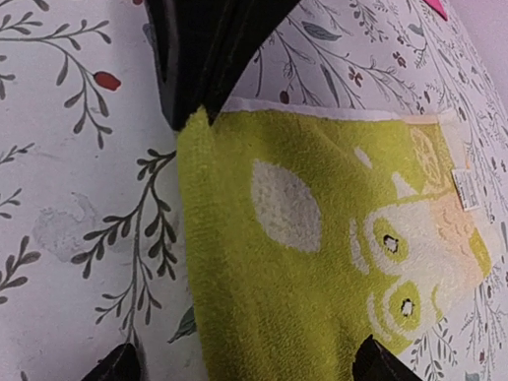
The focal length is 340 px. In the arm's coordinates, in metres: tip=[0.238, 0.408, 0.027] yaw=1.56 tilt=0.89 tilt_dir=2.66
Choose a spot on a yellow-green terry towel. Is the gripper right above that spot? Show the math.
Yellow-green terry towel: at (332, 235)
Spot straight below the gripper: (239, 358)
Error right in the image ≈ 0.047 m
Error up in the image ≈ 0.045 m
Image right, in the arm's axes = (cos(yaw), sin(yaw)) = (cos(1.56), sin(1.56)) = (0.011, 1.000)
Image up, in the arm's axes = (-sin(yaw), cos(yaw)) = (-1.000, 0.011)
Move = error right × image right + error up × image up = 0.047 × (0.011, 1.000) + 0.045 × (-1.000, 0.011) = (-0.044, 0.047) m
Goal = tip + move = (0.238, 0.408) + (-0.044, 0.047) = (0.194, 0.455) m
Distance to move = √((-0.044)² + 0.047²) = 0.064 m
Lined up (within 0.02 m)? 0.064 ≥ 0.02, so no
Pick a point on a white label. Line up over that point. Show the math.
White label: at (463, 176)
Spot straight below the gripper: (239, 358)
Error right in the image ≈ 0.208 m
Error up in the image ≈ 0.099 m
Image right, in the arm's axes = (cos(yaw), sin(yaw)) = (cos(1.56), sin(1.56)) = (0.011, 1.000)
Image up, in the arm's axes = (-sin(yaw), cos(yaw)) = (-1.000, 0.011)
Move = error right × image right + error up × image up = 0.208 × (0.011, 1.000) + 0.099 × (-1.000, 0.011) = (-0.097, 0.209) m
Goal = tip + move = (0.238, 0.408) + (-0.097, 0.209) = (0.141, 0.617) m
Distance to move = √((-0.097)² + 0.209²) = 0.230 m
Lined up before the move (within 0.02 m)? 0.230 ≥ 0.02, so no
